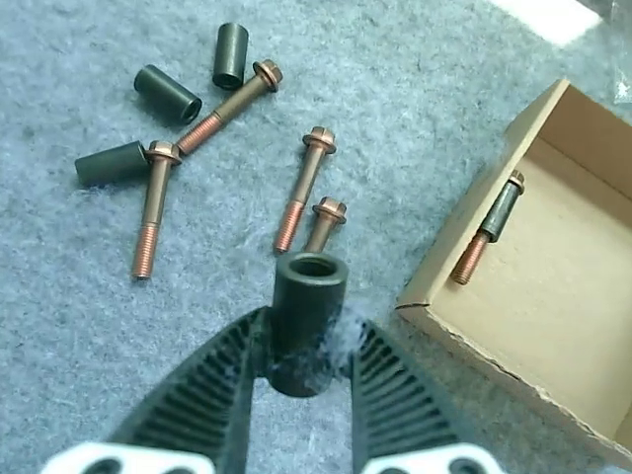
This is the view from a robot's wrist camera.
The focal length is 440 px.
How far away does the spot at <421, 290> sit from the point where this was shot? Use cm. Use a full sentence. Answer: From the viewpoint of this photo, the spot at <421, 290> is 21.8 cm away.
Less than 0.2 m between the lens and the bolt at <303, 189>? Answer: No
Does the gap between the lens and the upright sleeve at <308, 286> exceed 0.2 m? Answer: No
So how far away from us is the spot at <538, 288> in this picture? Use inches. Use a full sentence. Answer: The camera sees the spot at <538, 288> at a depth of 10.4 in.
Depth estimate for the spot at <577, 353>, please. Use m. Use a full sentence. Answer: The estimated depth of the spot at <577, 353> from the camera is 0.260 m.
